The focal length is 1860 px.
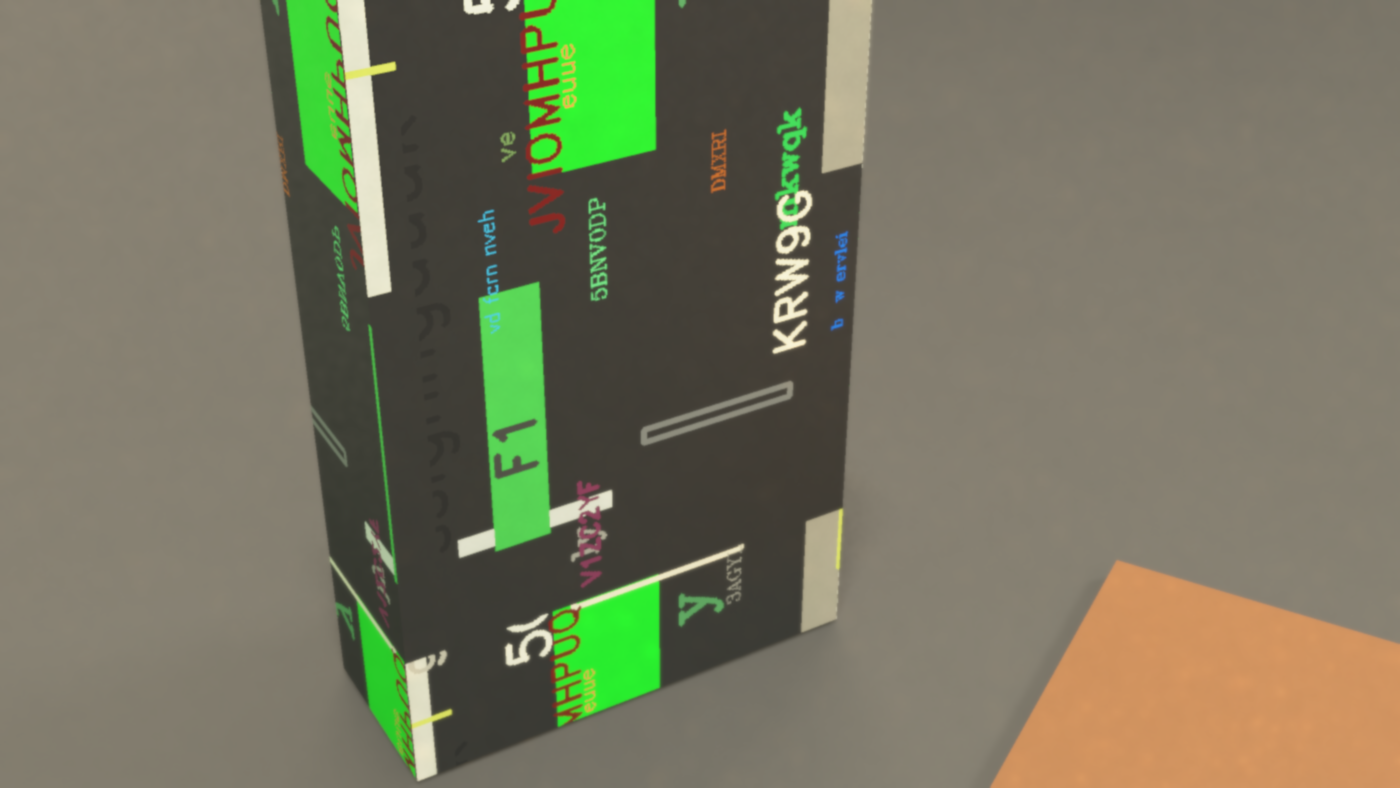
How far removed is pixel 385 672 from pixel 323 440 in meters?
0.045

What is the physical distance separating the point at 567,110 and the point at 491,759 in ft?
0.423

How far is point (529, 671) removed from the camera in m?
0.347

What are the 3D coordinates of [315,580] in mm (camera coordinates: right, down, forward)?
(-82, 40, 397)

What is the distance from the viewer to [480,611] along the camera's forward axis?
0.334 m

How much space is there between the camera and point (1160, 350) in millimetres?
480

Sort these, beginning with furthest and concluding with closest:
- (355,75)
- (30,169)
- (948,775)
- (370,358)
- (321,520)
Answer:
(30,169)
(321,520)
(948,775)
(370,358)
(355,75)

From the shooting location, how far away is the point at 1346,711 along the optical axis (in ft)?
1.175

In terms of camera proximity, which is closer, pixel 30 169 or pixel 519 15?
pixel 519 15

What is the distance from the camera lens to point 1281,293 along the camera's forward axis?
506 millimetres

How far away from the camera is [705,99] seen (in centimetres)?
30.6

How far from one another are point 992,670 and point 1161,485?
0.264 feet

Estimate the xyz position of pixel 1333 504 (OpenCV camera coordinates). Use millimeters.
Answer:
(144, 25, 423)

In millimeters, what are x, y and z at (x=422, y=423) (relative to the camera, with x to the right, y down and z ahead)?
(-46, 5, 307)

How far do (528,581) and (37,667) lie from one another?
0.110m

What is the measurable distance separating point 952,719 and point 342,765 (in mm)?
117

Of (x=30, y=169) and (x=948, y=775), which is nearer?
(x=948, y=775)

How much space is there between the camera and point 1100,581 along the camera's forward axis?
399mm

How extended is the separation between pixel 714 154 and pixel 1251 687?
0.501 ft

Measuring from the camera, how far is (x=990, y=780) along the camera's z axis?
1.140 ft

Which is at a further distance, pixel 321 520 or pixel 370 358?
pixel 321 520

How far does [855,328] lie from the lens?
0.489 meters

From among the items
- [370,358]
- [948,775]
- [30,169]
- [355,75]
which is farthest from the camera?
[30,169]
